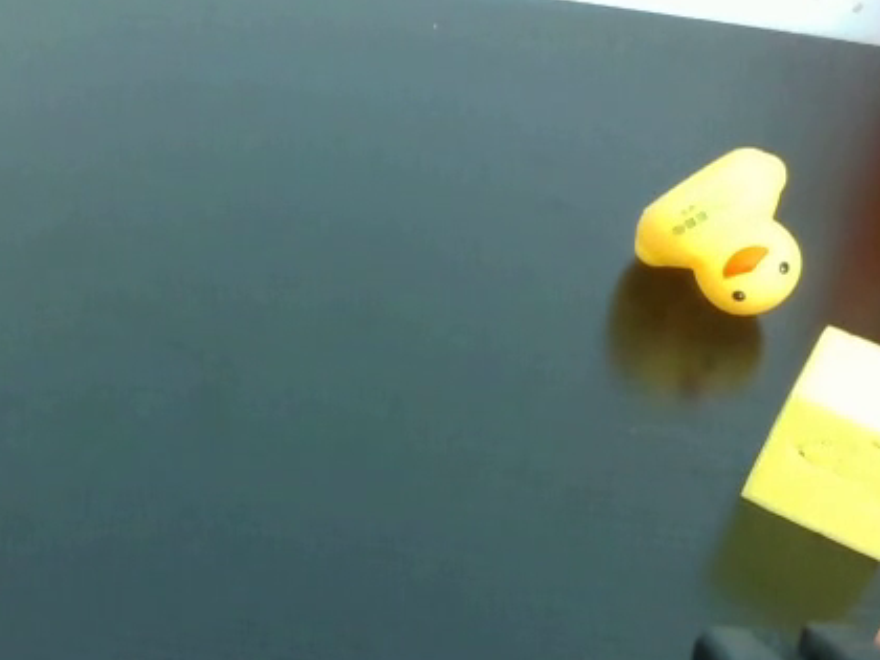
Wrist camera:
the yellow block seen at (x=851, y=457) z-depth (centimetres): 32
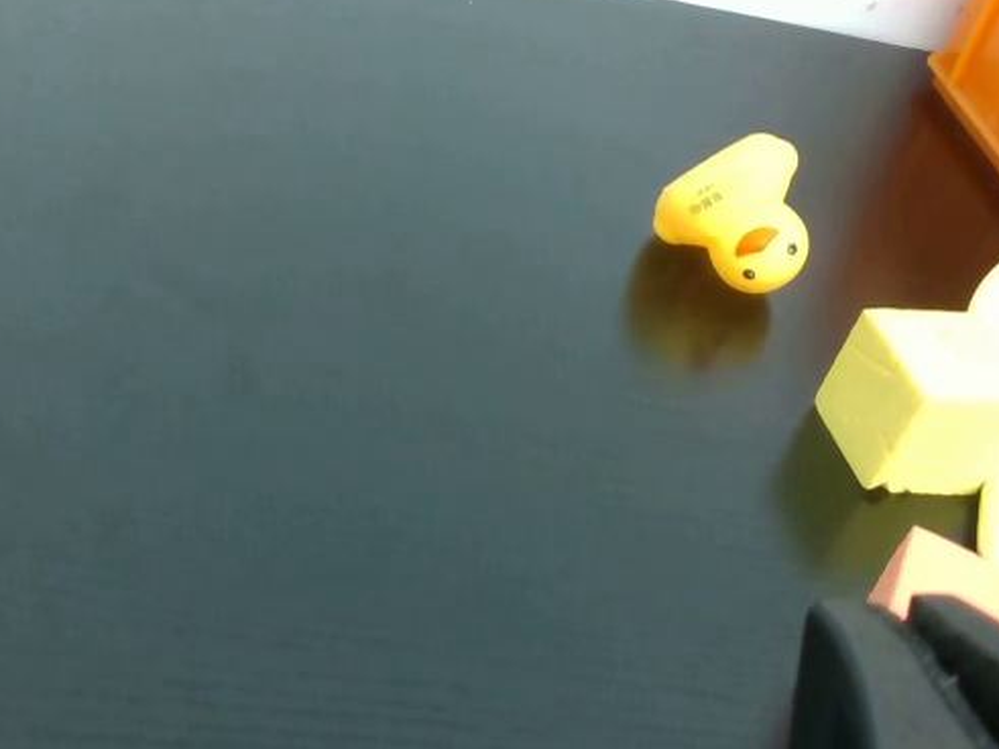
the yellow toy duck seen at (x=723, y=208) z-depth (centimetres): 39
